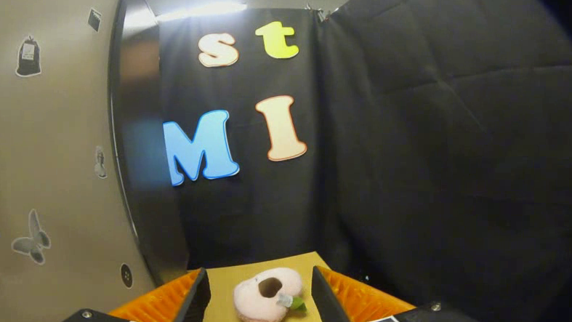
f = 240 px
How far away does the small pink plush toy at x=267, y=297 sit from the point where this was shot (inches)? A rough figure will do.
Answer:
17 in.
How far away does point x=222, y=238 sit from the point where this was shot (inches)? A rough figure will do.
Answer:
31 in.
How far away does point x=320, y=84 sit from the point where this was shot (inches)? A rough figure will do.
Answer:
37 in.
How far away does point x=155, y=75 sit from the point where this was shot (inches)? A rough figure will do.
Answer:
21 in.
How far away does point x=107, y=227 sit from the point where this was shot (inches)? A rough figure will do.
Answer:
9 in.
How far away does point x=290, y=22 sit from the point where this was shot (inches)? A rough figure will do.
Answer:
40 in.
